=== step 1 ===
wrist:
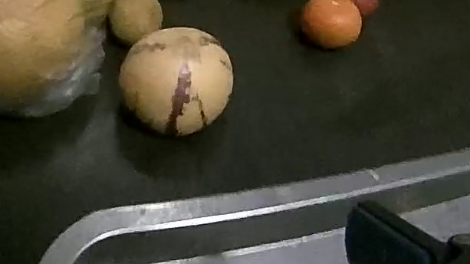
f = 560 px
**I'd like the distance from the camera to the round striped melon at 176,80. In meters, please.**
0.221 m.

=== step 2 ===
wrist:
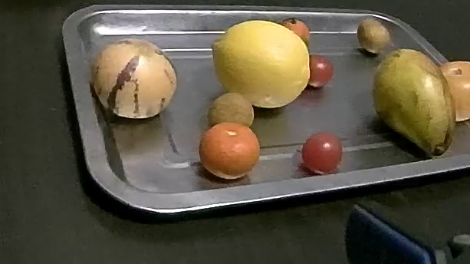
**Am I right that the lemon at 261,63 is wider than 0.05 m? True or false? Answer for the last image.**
True.

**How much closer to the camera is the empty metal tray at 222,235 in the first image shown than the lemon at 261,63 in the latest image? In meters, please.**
0.147 m.

